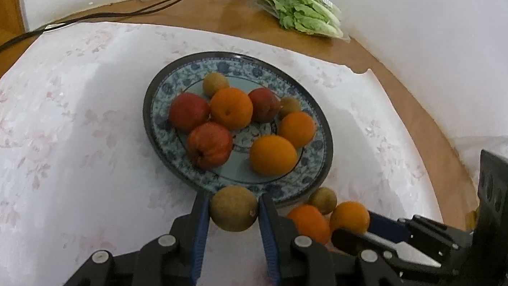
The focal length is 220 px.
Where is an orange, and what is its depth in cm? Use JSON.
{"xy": [232, 106], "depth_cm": 16.9}
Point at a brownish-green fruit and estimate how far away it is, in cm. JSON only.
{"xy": [233, 205], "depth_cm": 11.0}
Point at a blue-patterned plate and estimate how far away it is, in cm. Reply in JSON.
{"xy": [245, 73], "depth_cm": 24.1}
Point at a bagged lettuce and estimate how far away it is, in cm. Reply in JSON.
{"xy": [302, 11], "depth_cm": 39.3}
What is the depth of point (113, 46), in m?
0.229
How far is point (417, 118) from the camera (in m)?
0.398
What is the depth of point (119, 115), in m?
0.174
